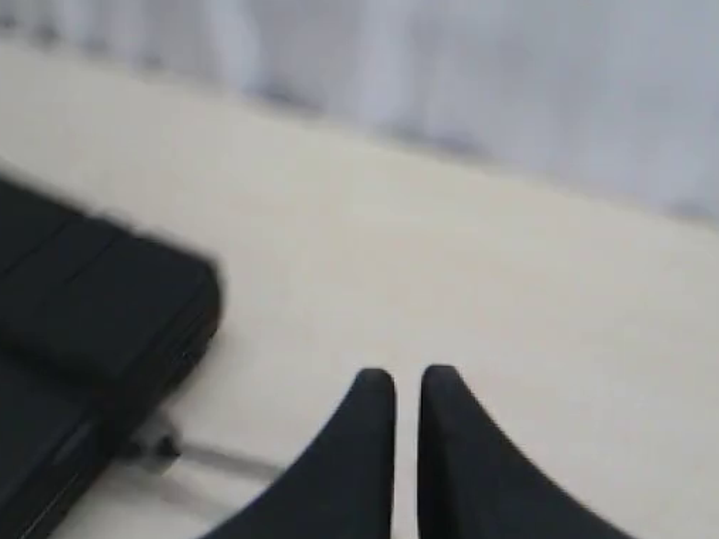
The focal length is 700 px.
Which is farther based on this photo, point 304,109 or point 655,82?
point 304,109

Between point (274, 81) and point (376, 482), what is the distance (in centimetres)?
66.5

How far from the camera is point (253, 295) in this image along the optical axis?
1.743 feet

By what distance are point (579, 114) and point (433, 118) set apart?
136mm

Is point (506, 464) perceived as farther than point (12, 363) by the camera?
No

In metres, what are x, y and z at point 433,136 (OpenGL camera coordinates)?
(0.073, 0.130, -0.682)

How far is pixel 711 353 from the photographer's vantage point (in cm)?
52.5

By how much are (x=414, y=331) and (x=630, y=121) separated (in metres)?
0.282

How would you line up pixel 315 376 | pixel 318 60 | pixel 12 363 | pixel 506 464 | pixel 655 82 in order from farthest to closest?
pixel 318 60, pixel 655 82, pixel 315 376, pixel 12 363, pixel 506 464

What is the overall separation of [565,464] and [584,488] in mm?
19

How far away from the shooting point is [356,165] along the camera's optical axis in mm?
663

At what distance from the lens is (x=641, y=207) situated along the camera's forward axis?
0.656m

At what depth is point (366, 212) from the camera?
61.4 cm

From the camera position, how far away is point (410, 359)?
1.634ft

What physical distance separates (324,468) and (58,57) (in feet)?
2.574

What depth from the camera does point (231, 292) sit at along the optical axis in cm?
53.2

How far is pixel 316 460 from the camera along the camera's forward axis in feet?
0.279

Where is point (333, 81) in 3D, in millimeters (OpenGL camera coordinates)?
(-25, 184, -682)

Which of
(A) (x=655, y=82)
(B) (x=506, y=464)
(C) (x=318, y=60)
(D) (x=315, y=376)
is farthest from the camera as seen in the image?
(C) (x=318, y=60)

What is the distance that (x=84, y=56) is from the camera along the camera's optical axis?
0.764 meters

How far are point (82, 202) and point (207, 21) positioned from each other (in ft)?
0.738

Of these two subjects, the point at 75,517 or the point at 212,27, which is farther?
the point at 212,27

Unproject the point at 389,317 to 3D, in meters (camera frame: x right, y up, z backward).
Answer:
(0.023, -0.036, -0.527)
